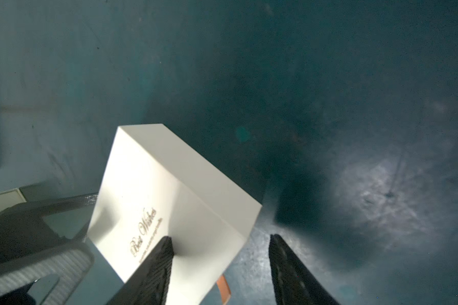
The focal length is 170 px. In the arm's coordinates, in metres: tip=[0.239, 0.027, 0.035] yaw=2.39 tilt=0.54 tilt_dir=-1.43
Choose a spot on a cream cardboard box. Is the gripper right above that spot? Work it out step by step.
Cream cardboard box: at (165, 193)
Where the gripper would land: (217, 246)
Offset right in the picture ≈ -0.029 m
Offset up in the picture ≈ 0.026 m
Picture right, in the arm's axes = (cos(yaw), sin(yaw)) = (cos(2.39), sin(2.39)) = (-0.731, 0.683)
Picture up, in the arm's axes = (-sin(yaw), cos(yaw)) = (-0.683, -0.731)
Move = offset right * picture right + offset up * picture up = -0.029 * (-0.731, 0.683) + 0.026 * (-0.683, -0.731) = (0.003, -0.039) m
Goal = tip + move = (0.239, 0.027) + (0.003, -0.039) = (0.242, -0.012) m
Length of the move = sqrt(0.003^2 + (-0.039)^2) = 0.039 m
Lined up (within 0.02 m)? 0.039 >= 0.02, so no
